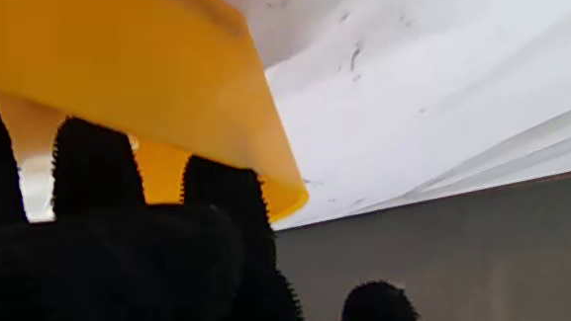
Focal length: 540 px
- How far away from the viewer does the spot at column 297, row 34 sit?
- 18.7 centimetres
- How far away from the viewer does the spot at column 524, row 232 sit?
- 38.6 centimetres
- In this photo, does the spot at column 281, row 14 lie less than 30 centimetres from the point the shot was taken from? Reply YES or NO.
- YES
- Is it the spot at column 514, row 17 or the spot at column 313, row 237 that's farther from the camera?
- The spot at column 313, row 237
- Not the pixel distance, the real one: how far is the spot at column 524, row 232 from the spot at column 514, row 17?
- 22.5 centimetres
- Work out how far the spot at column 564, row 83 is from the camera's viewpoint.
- 25.0 centimetres
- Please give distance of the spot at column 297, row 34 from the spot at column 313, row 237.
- 31.2 centimetres
